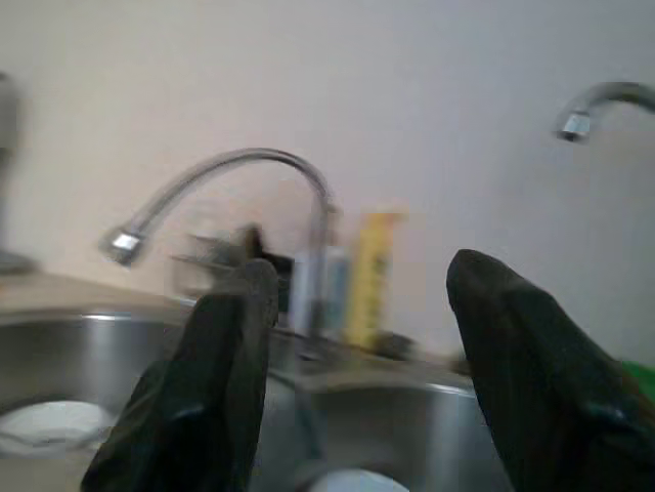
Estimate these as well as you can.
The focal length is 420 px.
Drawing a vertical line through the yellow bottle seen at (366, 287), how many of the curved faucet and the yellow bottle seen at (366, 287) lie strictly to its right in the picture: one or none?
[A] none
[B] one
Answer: A
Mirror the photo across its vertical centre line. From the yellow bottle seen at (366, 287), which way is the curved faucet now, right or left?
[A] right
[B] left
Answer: A
